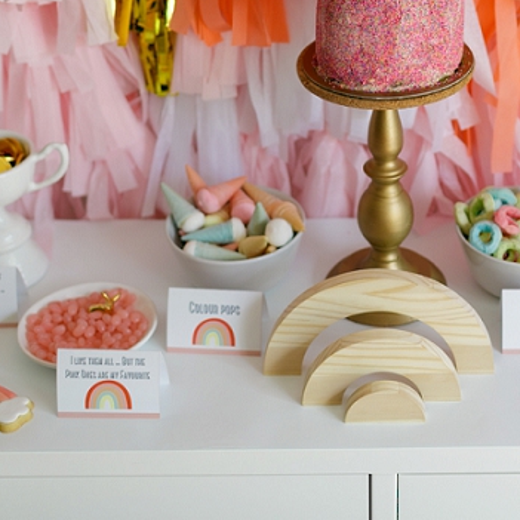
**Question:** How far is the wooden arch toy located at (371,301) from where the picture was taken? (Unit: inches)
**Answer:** 67.7 in or so.

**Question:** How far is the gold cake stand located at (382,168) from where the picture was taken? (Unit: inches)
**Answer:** 70.8 in or so.

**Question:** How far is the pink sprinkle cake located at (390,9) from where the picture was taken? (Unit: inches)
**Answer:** 64.1 in or so.

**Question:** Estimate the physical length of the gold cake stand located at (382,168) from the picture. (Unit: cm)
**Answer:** Probably 25.9 cm.

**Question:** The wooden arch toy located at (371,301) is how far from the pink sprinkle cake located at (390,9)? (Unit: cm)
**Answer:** Close to 32.3 cm.

